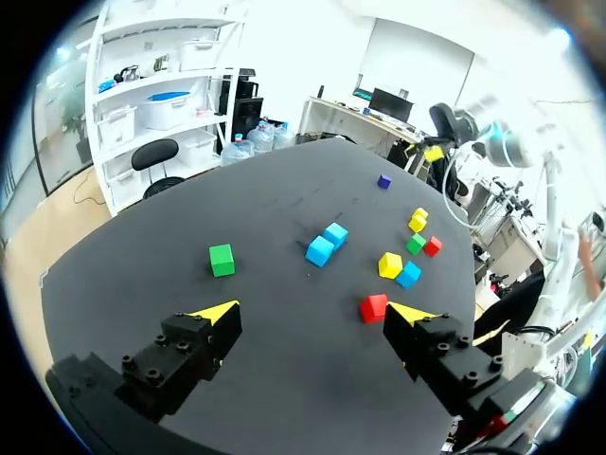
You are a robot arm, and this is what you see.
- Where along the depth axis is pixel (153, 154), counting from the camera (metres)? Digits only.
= 0.785
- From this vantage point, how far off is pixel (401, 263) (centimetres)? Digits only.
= 30.8
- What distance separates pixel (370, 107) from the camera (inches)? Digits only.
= 97.4
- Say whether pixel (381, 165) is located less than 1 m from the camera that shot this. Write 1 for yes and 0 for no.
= 1
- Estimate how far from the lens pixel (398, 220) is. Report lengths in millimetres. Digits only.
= 463
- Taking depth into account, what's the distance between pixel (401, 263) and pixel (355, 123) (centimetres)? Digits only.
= 331.9
